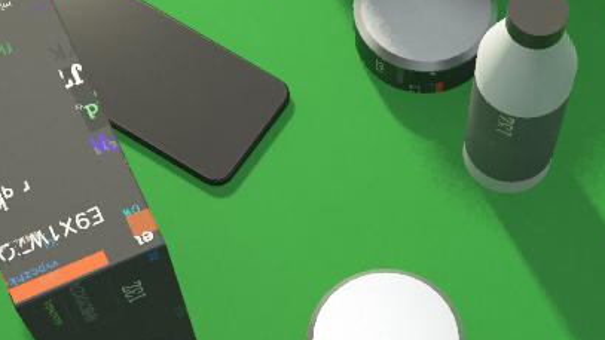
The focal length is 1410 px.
Query: I want to know how far the spot at (55, 198) is from the camera. Give it in cm. Digits only.
Result: 58.8
Query: I want to know how far the spot at (358, 281) is from the camera. Give it in cm. Digits only.
Result: 75.5
Query: I want to know how far the spot at (174, 334) is from the camera. Give it in cm. Digits only.
Result: 66.7
Query: I want to know how far the spot at (31, 14) is from the camera. Give it in cm. Digits only.
Result: 62.7
Query: I want to know how far the spot at (122, 170) is from the camera. Give it in cm. Digits only.
Result: 59.3
Query: I want to know how far the spot at (191, 49) is from the camera. Give it in cm. Digits only.
Result: 85.2
Query: From the spot at (122, 170), how far is the spot at (280, 156)? Give it in cm. Digits only.
Result: 24.3
Query: Using depth, how far is the spot at (31, 14) from the spot at (55, 198)? Give it in cm. Digits only.
Result: 9.0
